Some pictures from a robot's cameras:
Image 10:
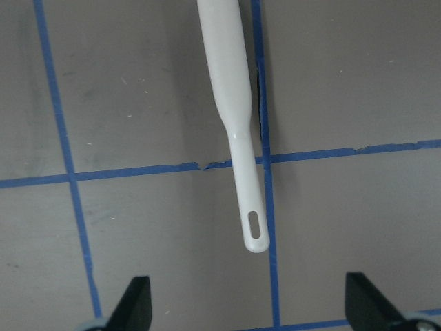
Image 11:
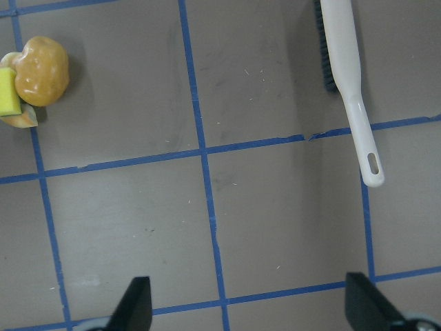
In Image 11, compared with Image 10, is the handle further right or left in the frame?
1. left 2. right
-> 2. right
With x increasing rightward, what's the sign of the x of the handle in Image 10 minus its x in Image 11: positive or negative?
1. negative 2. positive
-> 1. negative
